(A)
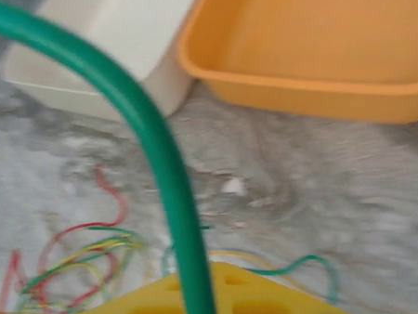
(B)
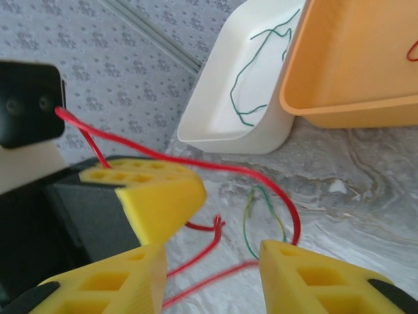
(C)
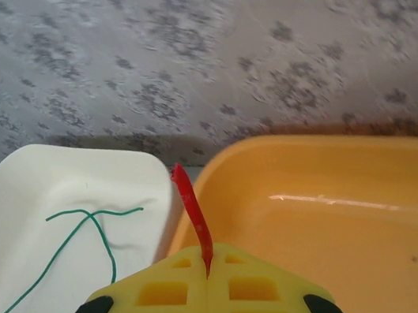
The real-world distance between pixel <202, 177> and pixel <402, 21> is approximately 0.154 meters.
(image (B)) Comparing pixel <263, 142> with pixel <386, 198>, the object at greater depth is pixel <263, 142>.
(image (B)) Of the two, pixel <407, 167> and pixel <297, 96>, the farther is pixel <297, 96>.
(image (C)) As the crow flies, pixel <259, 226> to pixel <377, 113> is 0.125 meters.
